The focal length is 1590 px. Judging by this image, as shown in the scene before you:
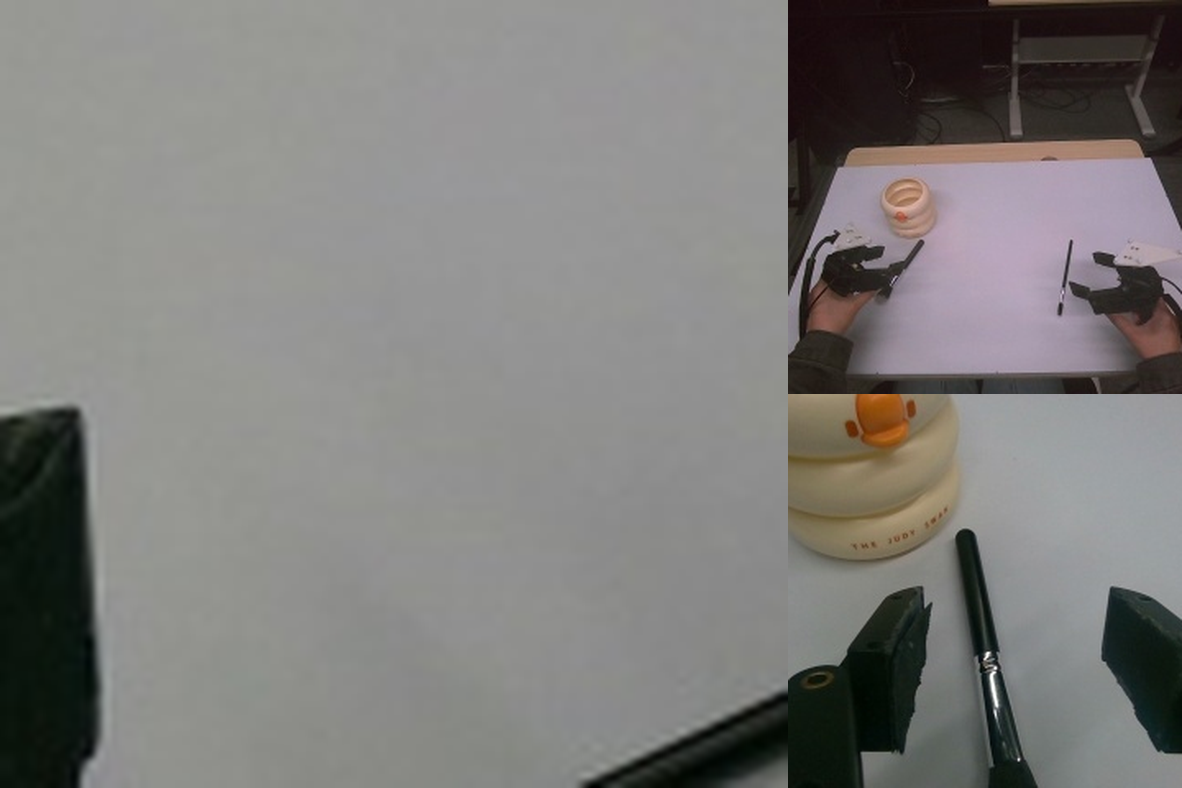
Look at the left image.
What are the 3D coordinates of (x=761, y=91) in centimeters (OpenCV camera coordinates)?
(5.8, -4.7, 24.2)

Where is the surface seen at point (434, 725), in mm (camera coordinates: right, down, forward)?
(5, 37, 177)

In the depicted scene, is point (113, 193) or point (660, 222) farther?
point (113, 193)

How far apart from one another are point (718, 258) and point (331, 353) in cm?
5.5

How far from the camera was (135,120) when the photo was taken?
0.26m

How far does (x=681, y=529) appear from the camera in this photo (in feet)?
0.62

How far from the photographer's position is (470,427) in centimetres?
20.6

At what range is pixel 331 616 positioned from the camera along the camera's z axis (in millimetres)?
189

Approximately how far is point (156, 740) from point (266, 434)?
4.6cm

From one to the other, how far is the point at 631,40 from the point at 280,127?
0.06 m

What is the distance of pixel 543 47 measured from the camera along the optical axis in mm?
258

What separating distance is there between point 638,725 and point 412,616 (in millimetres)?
30

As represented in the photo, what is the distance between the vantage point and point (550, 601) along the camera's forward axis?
18.5cm

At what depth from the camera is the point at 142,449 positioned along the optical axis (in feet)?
0.69

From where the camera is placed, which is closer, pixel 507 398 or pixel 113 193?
pixel 507 398

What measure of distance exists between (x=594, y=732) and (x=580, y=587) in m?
0.02

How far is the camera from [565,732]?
17.4cm

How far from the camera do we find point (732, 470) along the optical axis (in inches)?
7.64

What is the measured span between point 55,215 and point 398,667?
0.10 meters

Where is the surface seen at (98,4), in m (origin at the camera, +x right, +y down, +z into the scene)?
(-0.051, -0.069, 0.285)
